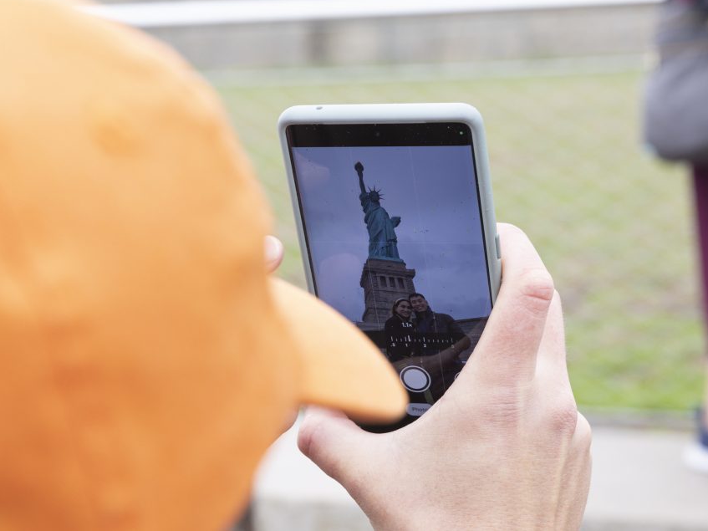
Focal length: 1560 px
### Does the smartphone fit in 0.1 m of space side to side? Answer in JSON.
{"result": true}

